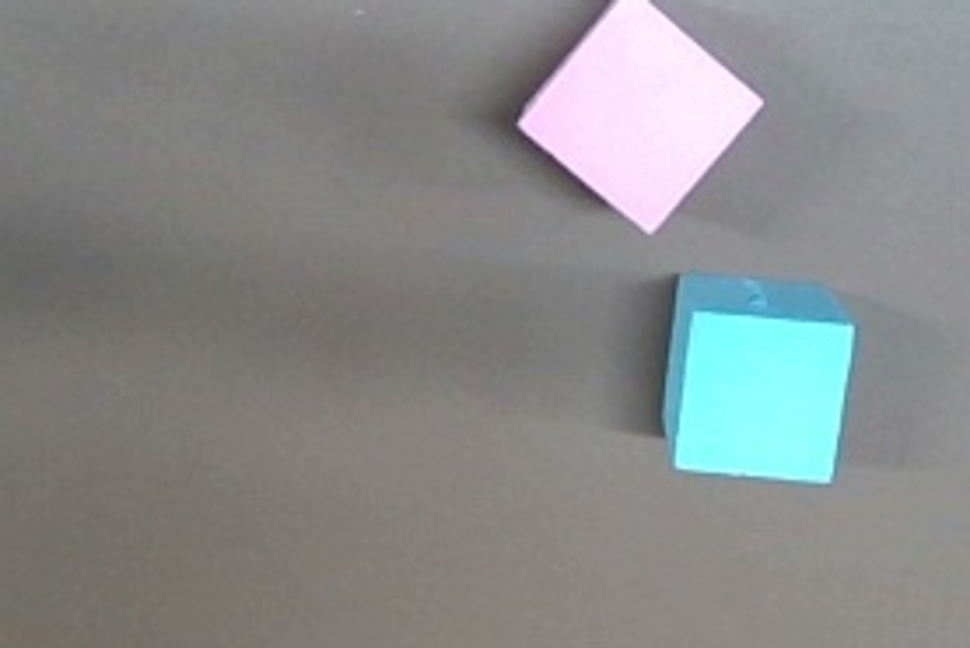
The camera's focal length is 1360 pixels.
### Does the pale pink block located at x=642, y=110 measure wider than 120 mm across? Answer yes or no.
no

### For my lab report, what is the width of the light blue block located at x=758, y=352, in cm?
6.3 cm

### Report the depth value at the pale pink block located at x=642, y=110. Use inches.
17.9 in

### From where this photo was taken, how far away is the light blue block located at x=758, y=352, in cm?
48.1 cm

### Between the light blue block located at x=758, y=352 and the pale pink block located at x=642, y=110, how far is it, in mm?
96 mm

